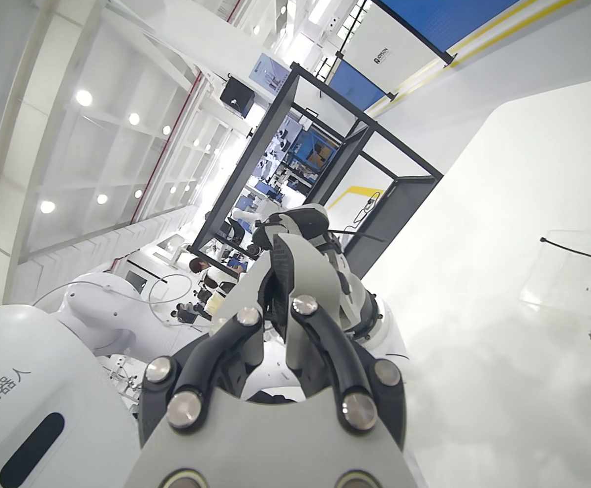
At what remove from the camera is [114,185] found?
3529mm

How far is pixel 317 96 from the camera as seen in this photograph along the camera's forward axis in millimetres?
3684

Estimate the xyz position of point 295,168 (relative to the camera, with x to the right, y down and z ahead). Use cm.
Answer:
(0.0, -126.4, 400.2)

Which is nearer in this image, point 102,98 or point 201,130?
point 102,98

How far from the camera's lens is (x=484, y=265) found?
362mm

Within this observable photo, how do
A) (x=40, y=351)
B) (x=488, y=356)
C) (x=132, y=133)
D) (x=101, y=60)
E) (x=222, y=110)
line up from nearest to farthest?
(x=40, y=351)
(x=488, y=356)
(x=101, y=60)
(x=132, y=133)
(x=222, y=110)

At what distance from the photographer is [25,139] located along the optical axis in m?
1.87

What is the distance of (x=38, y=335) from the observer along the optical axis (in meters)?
0.23

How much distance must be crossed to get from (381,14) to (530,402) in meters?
3.34

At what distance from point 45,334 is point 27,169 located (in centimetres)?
291.8

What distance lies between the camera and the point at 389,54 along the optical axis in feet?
8.47

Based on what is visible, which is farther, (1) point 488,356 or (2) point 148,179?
(2) point 148,179

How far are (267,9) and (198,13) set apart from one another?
2133 millimetres

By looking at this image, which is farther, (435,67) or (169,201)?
(169,201)

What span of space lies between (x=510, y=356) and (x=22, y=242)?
3898 millimetres

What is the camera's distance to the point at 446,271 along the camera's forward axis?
422 mm

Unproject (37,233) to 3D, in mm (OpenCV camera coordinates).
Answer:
(-3172, -120, 2605)

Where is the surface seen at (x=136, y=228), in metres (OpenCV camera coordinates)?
(-2.859, -0.261, 4.068)

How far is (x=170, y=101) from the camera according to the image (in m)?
3.75

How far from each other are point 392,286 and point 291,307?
494mm

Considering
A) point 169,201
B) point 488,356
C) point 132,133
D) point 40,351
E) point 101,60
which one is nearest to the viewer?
point 40,351

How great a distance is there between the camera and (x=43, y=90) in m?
1.83

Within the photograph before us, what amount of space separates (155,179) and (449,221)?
468.9 centimetres
